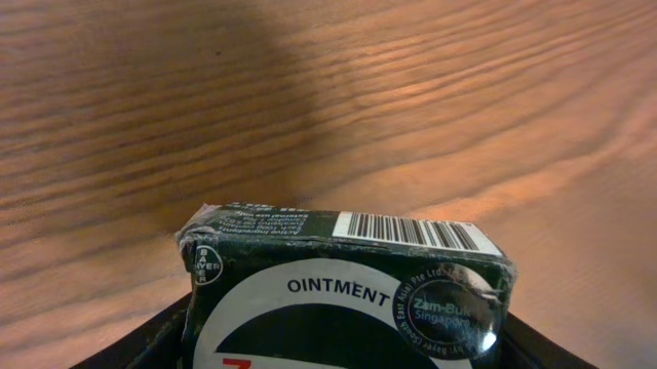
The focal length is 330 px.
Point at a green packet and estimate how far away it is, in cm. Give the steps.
Pixel: (334, 288)
Endpoints: (193, 285), (511, 285)
Size in pixels = 511 - 193 = 318 px
True size ≈ 6.0 cm
Distance = focal length * true size / size in pixels = 330 * 6.0 / 318 = 6.2 cm
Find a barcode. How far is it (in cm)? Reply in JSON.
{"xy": [457, 236], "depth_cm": 7.2}
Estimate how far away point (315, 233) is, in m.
0.07
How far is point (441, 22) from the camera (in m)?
0.18
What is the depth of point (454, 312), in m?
0.06
